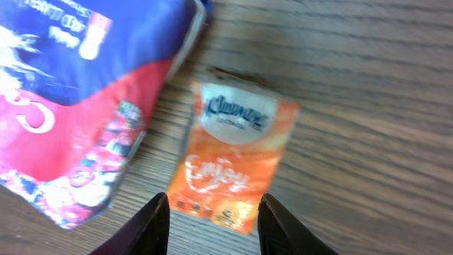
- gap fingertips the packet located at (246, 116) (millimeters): 41
